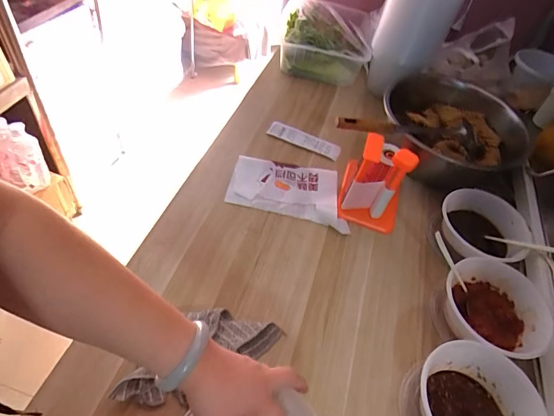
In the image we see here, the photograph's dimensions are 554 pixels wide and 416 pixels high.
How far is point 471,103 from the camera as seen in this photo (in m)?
0.908

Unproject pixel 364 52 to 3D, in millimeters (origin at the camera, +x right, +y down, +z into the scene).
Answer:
(245, -439, 1049)

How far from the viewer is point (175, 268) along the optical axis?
636 mm

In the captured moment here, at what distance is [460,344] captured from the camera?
530 mm

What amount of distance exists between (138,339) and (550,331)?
60.1 cm

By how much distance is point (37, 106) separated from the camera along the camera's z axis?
46.45 inches

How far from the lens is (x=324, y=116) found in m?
0.884

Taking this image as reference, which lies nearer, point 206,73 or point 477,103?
point 477,103

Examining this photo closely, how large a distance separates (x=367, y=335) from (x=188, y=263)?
320 millimetres

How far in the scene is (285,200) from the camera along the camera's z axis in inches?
29.48

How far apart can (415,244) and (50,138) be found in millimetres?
1218

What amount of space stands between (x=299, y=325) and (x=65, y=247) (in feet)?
1.306

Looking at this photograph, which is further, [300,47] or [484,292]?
[300,47]

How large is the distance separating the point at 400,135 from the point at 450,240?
225mm

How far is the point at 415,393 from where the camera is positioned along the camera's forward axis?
551mm

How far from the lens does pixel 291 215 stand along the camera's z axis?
728 millimetres

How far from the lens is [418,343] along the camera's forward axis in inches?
23.74

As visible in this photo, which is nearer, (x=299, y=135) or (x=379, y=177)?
(x=379, y=177)

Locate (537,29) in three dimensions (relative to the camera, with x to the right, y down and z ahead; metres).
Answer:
(0.707, -0.485, 1.014)

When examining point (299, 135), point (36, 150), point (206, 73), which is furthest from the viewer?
point (206, 73)

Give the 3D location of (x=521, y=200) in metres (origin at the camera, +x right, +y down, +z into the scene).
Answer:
(0.498, -0.015, 0.758)

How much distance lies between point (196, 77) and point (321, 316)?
202.4 cm

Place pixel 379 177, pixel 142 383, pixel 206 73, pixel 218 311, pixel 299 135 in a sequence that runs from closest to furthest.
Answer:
pixel 142 383
pixel 218 311
pixel 379 177
pixel 299 135
pixel 206 73
